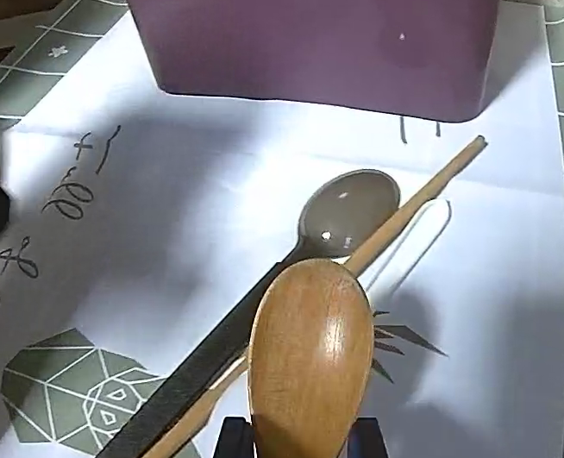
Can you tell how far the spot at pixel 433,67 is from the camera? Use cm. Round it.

Around 22 centimeters.

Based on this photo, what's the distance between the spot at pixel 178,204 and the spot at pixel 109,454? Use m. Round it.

Around 0.11 meters.

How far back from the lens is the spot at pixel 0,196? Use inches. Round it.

Around 6 inches.

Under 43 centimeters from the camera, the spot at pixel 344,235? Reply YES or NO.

YES.

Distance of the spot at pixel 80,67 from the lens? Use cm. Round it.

Around 32 centimeters.

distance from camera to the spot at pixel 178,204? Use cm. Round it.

Around 23 centimeters.

